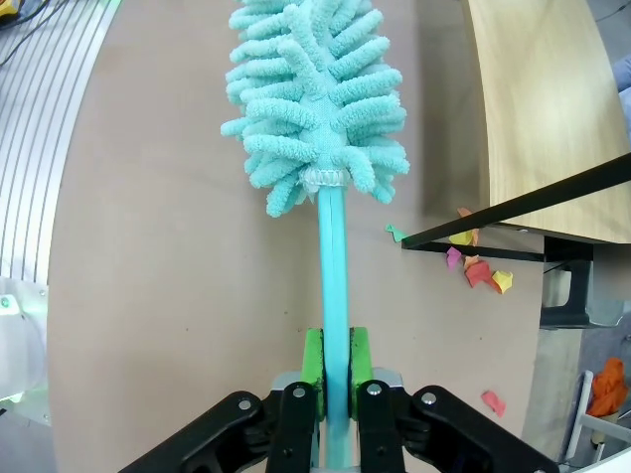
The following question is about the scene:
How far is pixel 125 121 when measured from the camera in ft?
1.253

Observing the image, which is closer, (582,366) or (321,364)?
(321,364)

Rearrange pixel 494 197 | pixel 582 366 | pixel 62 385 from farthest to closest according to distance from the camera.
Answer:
pixel 582 366 > pixel 62 385 > pixel 494 197

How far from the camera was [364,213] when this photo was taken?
1.196 feet

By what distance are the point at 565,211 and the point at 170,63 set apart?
17.34 inches

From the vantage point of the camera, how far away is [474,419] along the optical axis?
0.277 ft

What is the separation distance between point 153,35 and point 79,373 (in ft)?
1.440

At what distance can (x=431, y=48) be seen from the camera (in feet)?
1.278

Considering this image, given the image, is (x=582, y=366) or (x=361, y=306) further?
(x=582, y=366)

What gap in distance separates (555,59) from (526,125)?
0.081 metres

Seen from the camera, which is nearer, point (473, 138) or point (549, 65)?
point (549, 65)

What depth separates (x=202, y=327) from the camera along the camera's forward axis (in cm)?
35.3

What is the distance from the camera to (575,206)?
0.666ft

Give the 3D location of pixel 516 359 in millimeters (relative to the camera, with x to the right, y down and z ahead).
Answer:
(224, 134, 344)

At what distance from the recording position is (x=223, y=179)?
1.216ft

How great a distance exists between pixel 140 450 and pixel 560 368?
142.6 cm

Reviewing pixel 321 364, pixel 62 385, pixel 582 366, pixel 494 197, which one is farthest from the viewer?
pixel 582 366

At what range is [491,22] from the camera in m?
0.220

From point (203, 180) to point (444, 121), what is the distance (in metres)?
0.273

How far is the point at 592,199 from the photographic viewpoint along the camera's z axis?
8.01 inches

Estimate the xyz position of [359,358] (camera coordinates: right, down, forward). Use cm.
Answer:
(1.6, 4.4, 12.4)

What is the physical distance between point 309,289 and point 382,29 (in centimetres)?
32.1

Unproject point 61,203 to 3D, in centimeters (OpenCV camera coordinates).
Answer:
(-31.4, -4.4, 37.1)
